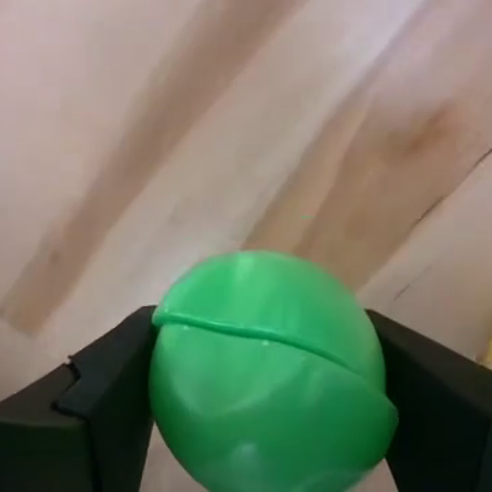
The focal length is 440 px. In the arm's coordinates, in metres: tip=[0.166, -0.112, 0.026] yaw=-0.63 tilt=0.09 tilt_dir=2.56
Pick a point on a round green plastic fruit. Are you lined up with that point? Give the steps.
Round green plastic fruit: at (264, 369)
Going straight down, the gripper lands at: (258, 327)
Offset right in the picture ≈ 0.001 m
Offset up in the picture ≈ 0.012 m, after correcting for the viewing angle (in raw pixels, the point is below the landing spot)
Picture right, in the arm's axes = (cos(yaw), sin(yaw)) = (cos(-0.63), sin(-0.63)) = (0.808, -0.589)
Picture up, in the arm's axes = (-sin(yaw), cos(yaw)) = (0.589, 0.808)
Move = offset right · picture right + offset up · picture up = 0.001 · (0.808, -0.589) + 0.012 · (0.589, 0.808) = (0.008, 0.009) m
Goal = tip + move = (0.166, -0.112) + (0.008, 0.009) = (0.174, -0.103) m
Length of the move = √(0.008² + 0.009²) = 0.012 m
Lined up (within 0.02 m)? 0.012 < 0.02, so yes
